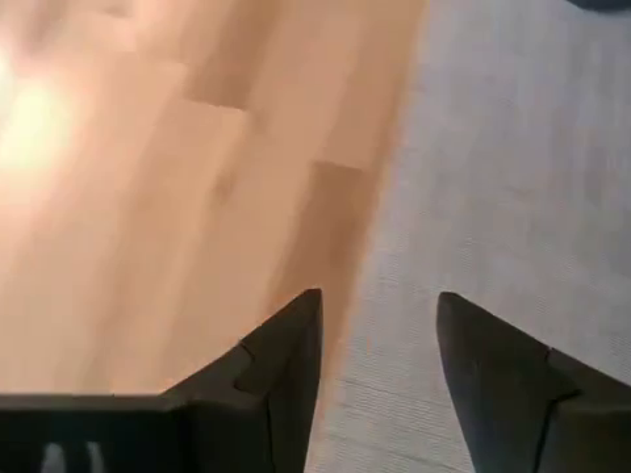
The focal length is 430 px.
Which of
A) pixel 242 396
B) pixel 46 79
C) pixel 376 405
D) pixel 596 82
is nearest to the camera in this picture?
pixel 242 396

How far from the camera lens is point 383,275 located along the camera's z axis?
18.7cm

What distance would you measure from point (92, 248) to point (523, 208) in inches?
8.11

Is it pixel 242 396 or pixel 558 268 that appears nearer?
pixel 242 396

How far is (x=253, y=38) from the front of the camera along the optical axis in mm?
238

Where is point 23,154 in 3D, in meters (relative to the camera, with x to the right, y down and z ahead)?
(-0.157, -0.044, 0.241)

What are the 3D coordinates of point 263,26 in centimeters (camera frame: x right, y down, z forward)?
(-2.8, -11.6, 23.9)

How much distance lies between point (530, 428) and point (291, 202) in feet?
0.517

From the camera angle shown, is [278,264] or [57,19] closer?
[278,264]

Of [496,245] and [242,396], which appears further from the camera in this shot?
[496,245]

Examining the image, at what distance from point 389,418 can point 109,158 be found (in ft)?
0.620

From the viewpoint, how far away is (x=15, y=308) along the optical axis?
0.705 ft

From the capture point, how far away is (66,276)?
0.215 metres

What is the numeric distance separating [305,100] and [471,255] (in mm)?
114

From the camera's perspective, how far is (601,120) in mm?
190

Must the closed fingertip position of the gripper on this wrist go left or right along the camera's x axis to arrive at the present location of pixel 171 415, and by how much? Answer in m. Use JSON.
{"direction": "left", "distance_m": 0.031}

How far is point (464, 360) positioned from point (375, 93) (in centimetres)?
16.2

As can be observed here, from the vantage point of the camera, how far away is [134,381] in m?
0.194

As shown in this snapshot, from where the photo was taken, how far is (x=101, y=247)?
8.51 inches

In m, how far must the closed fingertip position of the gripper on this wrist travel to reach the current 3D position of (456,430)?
0.088

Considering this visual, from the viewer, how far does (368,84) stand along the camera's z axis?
217 millimetres

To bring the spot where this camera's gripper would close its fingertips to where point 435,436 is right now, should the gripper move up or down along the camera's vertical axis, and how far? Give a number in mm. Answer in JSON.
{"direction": "down", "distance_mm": 60}

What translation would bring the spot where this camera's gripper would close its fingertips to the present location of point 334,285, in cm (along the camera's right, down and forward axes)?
(-1.0, 0.2, 8.2)

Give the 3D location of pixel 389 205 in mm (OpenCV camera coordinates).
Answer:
(35, -14, 196)

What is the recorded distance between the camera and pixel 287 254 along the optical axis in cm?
19.8

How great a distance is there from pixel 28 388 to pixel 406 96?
22.5 centimetres

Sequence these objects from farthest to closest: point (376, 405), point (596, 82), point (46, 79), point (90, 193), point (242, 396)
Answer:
point (46, 79)
point (90, 193)
point (596, 82)
point (376, 405)
point (242, 396)
